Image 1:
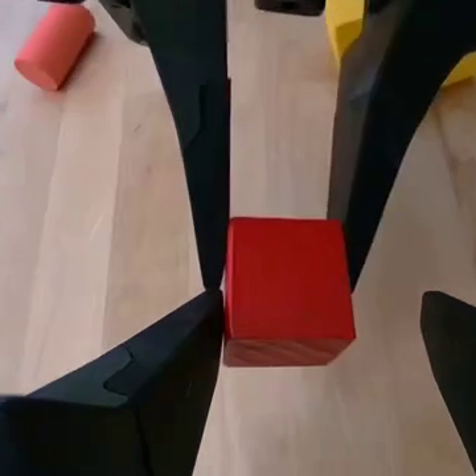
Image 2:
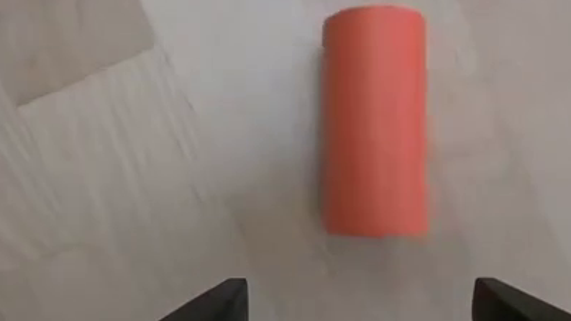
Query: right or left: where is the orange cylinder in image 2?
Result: right
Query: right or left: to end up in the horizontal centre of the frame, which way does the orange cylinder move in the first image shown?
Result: right
